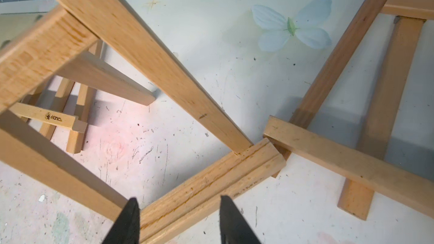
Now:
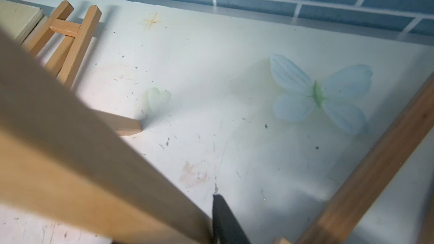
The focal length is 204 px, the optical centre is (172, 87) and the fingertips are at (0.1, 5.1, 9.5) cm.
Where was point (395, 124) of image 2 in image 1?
[345, 30]
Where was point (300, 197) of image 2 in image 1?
[285, 100]
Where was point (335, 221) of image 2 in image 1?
[308, 103]
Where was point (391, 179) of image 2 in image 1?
[344, 67]
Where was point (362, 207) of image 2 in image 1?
[326, 89]
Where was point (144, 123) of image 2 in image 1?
[156, 94]
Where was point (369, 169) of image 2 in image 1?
[329, 64]
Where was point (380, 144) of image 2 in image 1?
[335, 46]
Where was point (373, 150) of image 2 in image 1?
[331, 52]
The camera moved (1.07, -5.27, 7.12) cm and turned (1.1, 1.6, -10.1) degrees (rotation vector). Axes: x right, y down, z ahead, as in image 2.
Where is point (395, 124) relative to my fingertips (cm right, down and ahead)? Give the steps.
Same point in image 1: (345, 30)
Lens distortion: small, but non-square pixels can throw off triangulation
Estimated depth ~ 18.2 cm
Right of the camera ~ 20.0 cm
Down from the camera ~ 3.1 cm
Offset = (right, down, depth) - fingertips = (20.0, 3.1, 18.2) - (0.1, 5.1, 9.5) = (19.9, -2.0, 8.7) cm
If I closed now, would that point be between the fingertips? no
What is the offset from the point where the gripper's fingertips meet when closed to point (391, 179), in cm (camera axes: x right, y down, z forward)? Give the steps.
Same point in image 1: (344, 67)
Lens distortion: small, but non-square pixels can throw off triangulation
Estimated depth ~ 16.8 cm
Right of the camera ~ 18.1 cm
Down from the camera ~ 7.1 cm
Offset = (right, down, depth) - fingertips = (18.1, 7.1, 16.8) - (0.1, 5.1, 9.5) = (18.0, 2.0, 7.3) cm
If I closed now, would that point be between the fingertips? no
